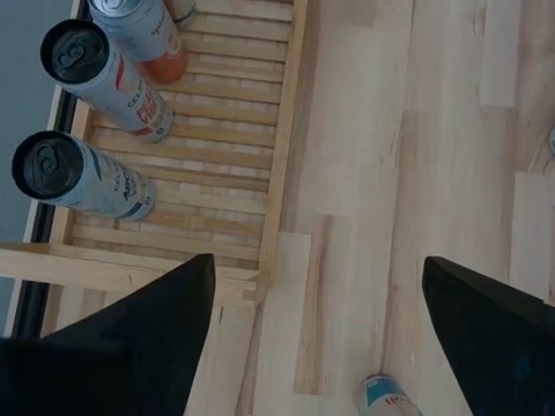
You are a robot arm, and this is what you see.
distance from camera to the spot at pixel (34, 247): 41 cm.
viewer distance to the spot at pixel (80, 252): 43 cm.
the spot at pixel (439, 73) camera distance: 45 cm.
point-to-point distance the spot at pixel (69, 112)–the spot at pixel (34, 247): 16 cm.
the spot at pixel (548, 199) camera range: 42 cm.
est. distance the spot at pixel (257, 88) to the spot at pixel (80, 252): 28 cm.
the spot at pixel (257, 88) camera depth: 46 cm.
